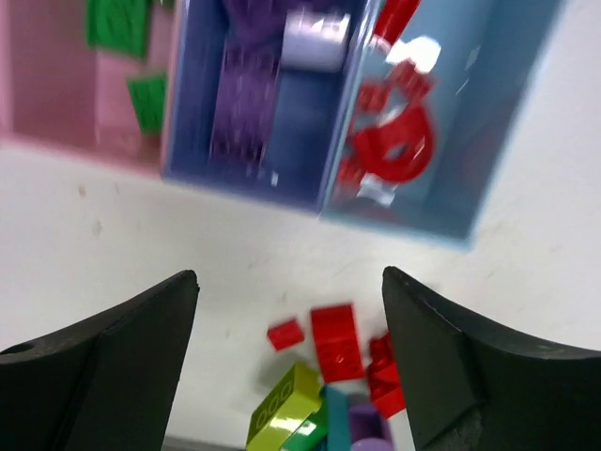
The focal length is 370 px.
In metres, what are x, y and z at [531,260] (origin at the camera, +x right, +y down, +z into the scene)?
(0.159, 0.023, 0.255)

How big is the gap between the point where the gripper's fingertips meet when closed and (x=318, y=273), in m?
0.116

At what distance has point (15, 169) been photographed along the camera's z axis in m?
0.244

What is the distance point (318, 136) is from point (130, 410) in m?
0.177

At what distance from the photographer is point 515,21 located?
0.174m

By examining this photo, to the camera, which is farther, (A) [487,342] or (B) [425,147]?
(B) [425,147]

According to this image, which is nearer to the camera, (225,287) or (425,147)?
(425,147)

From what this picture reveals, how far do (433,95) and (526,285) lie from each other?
5.92 inches

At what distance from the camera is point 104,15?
0.646ft

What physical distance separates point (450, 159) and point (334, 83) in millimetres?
80

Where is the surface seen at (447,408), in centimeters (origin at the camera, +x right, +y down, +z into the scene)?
(3.3, 4.1, 8.3)

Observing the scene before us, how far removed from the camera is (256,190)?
170mm

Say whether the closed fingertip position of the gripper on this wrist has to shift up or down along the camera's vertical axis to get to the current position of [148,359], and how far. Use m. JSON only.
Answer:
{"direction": "down", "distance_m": 0.017}

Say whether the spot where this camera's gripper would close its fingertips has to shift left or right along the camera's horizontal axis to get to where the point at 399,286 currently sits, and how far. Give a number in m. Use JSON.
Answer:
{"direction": "right", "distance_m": 0.037}

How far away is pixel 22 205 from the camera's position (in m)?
0.252

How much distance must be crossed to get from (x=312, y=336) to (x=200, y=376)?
9.8 centimetres

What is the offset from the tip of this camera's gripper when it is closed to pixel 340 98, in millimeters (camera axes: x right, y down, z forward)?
(22, -77, 17)

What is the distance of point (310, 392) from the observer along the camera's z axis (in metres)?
0.250

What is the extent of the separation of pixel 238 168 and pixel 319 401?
16.2 centimetres

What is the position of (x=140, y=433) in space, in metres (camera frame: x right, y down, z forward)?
(-0.042, 0.054, 0.096)

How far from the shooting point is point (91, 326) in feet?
0.294

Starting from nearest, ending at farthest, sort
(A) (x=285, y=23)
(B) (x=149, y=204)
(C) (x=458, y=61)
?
1. (A) (x=285, y=23)
2. (C) (x=458, y=61)
3. (B) (x=149, y=204)

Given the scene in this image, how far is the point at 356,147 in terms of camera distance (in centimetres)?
21.6

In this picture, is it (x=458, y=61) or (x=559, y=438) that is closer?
(x=559, y=438)

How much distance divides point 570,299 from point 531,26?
196mm

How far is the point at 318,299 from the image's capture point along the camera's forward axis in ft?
0.884

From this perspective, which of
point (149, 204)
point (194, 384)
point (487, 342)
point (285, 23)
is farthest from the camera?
point (194, 384)
